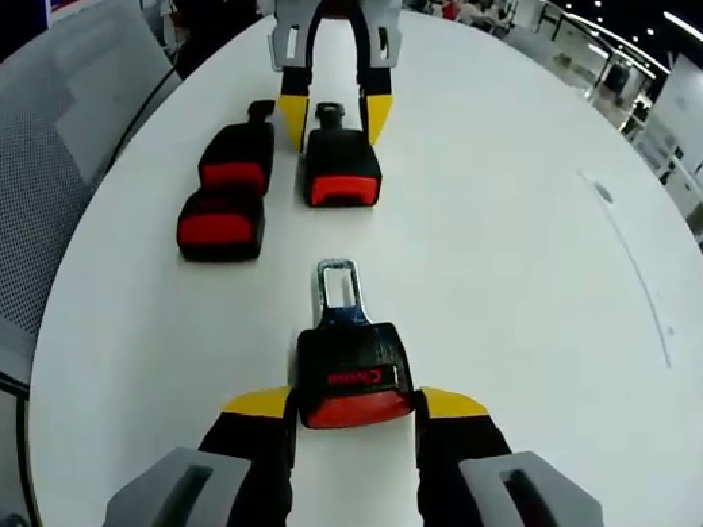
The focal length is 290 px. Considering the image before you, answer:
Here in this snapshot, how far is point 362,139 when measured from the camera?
0.663 ft

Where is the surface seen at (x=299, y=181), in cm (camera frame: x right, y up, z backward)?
(-4.0, 6.3, -21.2)

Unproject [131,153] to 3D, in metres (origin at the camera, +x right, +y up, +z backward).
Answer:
(-0.229, 0.112, -0.217)

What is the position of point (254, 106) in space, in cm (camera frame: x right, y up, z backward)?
(-10.1, 16.4, -25.5)

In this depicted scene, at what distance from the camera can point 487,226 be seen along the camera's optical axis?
21.3cm

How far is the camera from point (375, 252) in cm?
18.5

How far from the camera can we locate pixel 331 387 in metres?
0.11

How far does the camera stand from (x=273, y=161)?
0.729 ft

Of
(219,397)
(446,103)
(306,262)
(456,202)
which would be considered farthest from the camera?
(446,103)

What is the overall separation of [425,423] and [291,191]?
0.18 m

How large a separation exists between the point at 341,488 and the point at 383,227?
0.16 metres

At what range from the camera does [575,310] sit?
18.0 cm

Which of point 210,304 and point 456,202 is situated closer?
point 210,304

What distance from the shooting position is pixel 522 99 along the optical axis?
43.1 centimetres

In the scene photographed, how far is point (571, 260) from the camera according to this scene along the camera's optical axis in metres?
0.21

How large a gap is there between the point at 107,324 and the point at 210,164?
0.13 meters

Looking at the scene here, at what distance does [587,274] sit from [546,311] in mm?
84

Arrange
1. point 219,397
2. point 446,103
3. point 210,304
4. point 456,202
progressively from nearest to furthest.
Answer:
point 219,397, point 210,304, point 456,202, point 446,103

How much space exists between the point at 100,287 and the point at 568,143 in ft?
2.08

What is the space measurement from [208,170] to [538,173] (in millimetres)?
340

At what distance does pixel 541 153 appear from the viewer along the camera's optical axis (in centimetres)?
30.8

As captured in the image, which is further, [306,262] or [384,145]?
[384,145]
